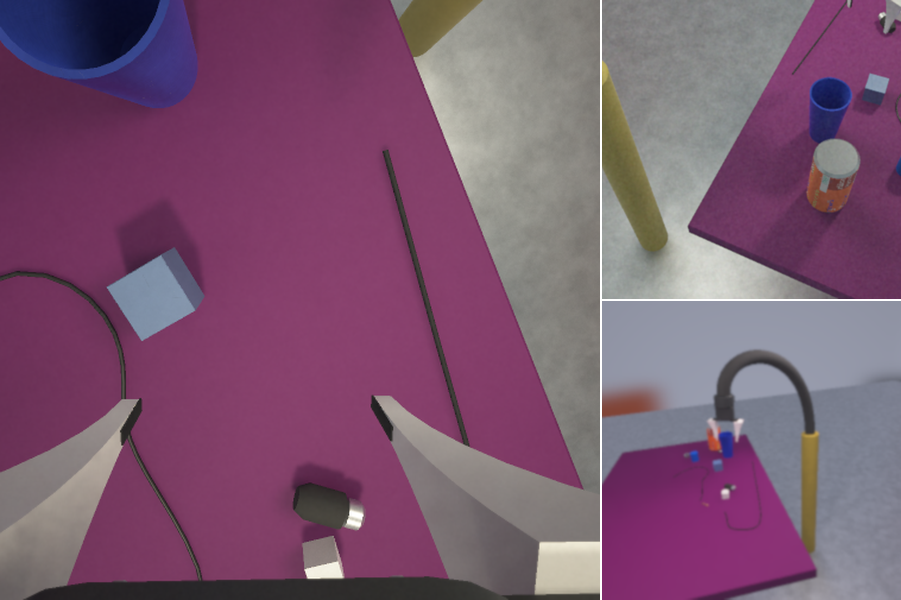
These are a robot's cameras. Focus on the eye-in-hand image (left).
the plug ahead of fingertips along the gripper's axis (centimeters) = 11.7
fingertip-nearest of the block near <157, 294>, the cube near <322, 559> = block
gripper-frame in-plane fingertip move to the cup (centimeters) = 7.8 to the left, 15.0 up
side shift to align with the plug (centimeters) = 4.5 to the right
